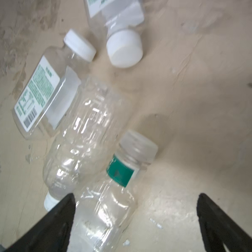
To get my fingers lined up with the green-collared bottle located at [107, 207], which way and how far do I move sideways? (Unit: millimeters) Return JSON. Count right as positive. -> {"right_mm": -27}
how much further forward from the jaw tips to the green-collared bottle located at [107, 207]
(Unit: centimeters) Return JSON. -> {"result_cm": 2.7}
